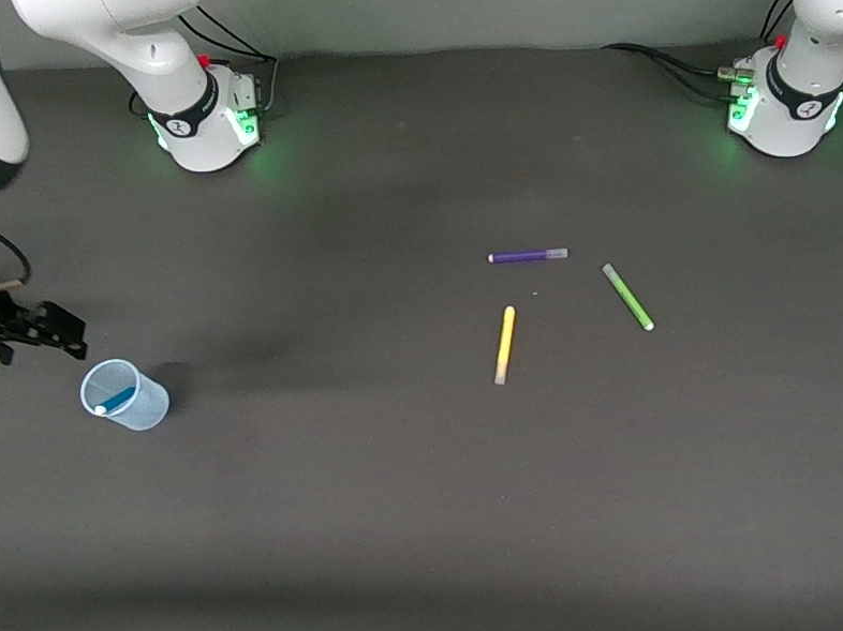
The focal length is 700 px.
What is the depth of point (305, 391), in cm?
111.1
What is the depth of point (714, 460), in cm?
104.6
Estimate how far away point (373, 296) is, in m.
1.168
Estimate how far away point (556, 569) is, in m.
1.003
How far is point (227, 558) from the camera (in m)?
1.021
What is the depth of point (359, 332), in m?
1.146
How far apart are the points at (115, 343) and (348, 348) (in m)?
0.390
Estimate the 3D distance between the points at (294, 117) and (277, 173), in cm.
12.5
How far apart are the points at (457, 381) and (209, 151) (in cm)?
60.9
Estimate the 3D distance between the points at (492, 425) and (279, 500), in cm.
34.1
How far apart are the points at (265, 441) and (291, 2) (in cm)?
79.4
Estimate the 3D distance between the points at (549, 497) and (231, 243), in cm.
69.4
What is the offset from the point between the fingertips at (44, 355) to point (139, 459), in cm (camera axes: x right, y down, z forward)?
-1.1, 15.6, 25.6
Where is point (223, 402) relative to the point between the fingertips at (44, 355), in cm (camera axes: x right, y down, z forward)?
10.8, 7.0, 28.4
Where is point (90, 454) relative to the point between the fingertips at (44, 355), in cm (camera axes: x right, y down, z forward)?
-9.1, 15.0, 26.3
